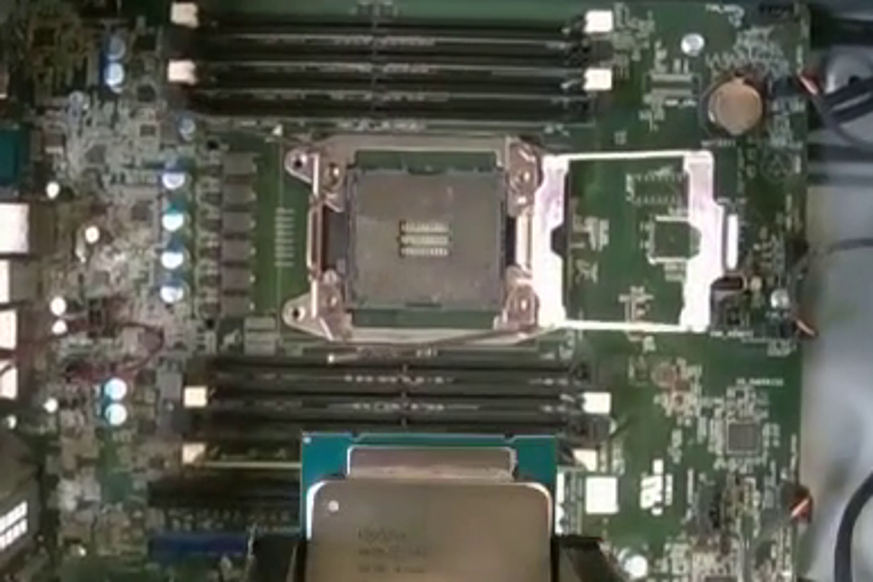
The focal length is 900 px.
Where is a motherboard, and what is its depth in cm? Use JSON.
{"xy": [495, 215], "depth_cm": 33.0}
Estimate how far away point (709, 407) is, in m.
0.337
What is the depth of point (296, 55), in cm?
32.9
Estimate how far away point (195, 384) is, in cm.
31.5
